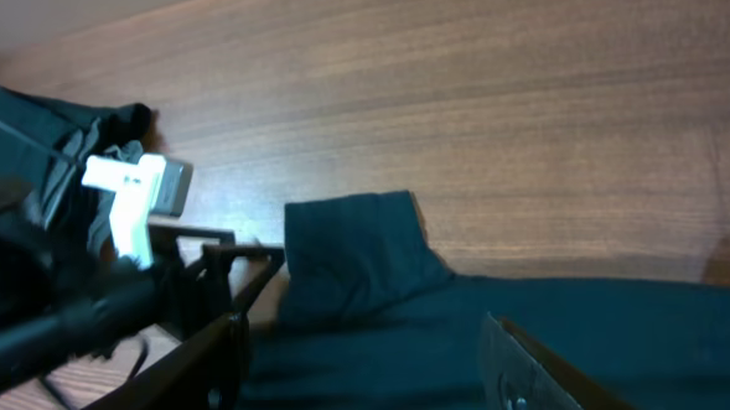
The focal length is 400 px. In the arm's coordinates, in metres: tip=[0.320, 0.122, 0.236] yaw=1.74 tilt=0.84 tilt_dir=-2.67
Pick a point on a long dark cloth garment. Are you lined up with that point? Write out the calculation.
Long dark cloth garment: at (369, 347)
Going straight down, the gripper lands at: (463, 337)
Offset right in the picture: about -0.076 m
Offset up in the picture: about -0.007 m
Picture right, in the arm's axes = (cos(yaw), sin(yaw)) = (cos(1.74), sin(1.74)) = (-0.168, 0.986)
Picture up, in the arm's axes = (-sin(yaw), cos(yaw)) = (-0.986, -0.168)
Move = offset right * picture right + offset up * picture up = -0.076 * (-0.168, 0.986) + (-0.007) * (-0.986, -0.168) = (0.020, -0.074) m
Target = tip + move = (0.320, 0.122) + (0.020, -0.074) = (0.340, 0.048) m
Length of the move = sqrt(0.020^2 + (-0.074)^2) = 0.077 m
Lined up (within 0.02 m)? 0.077 >= 0.02, so no
